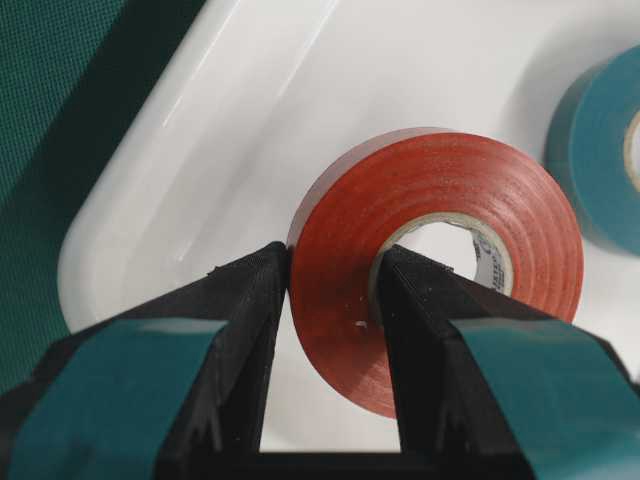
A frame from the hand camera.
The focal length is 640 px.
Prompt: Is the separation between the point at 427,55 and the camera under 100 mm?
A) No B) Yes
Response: A

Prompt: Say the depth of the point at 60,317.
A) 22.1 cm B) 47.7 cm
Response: A

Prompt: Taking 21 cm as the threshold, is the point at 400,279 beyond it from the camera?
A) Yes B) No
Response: B

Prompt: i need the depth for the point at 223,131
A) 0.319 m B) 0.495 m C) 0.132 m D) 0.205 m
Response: D

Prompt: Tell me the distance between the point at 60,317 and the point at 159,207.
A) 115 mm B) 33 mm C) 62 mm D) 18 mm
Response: C

